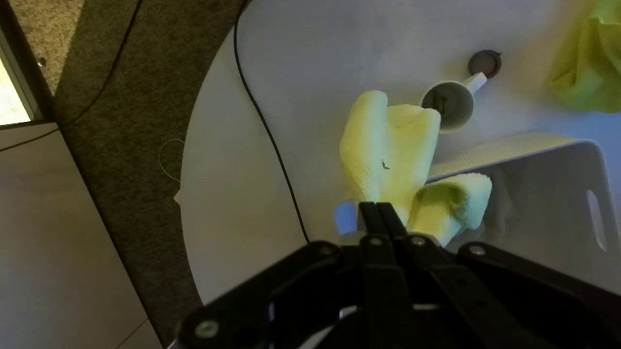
<question>is point column 15, row 190 more distant from the lens than point column 577, row 164</question>
<answer>yes</answer>
<question>If you measured straight from point column 358, row 46 to point column 222, row 82 with a ruler, what would you get in millimetres?</question>
<answer>The actual distance between point column 358, row 46 and point column 222, row 82 is close to 296 mm.</answer>
<question>Point column 41, row 166 to point column 15, row 190, how far in millimetres?</question>
<answer>The direct distance between point column 41, row 166 and point column 15, row 190 works out to 171 mm.</answer>
<question>Give me the depth of point column 41, row 166. [millimetres]</question>
<answer>Point column 41, row 166 has a depth from the camera of 1596 mm.</answer>
